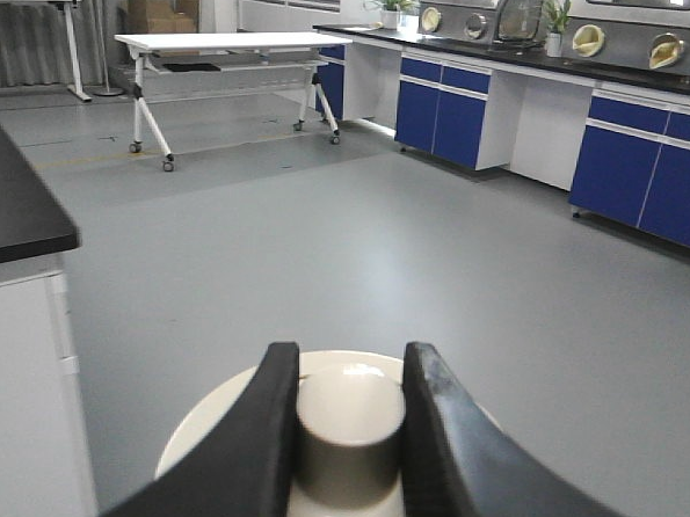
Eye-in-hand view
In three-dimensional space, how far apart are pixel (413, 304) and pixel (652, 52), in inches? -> 67.0 in
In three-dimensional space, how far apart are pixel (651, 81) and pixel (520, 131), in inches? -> 40.7 in
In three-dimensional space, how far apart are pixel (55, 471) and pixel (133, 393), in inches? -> 27.1 in
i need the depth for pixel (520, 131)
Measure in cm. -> 359.2 cm
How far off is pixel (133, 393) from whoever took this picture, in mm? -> 1690 mm
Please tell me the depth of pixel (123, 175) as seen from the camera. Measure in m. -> 3.365 m
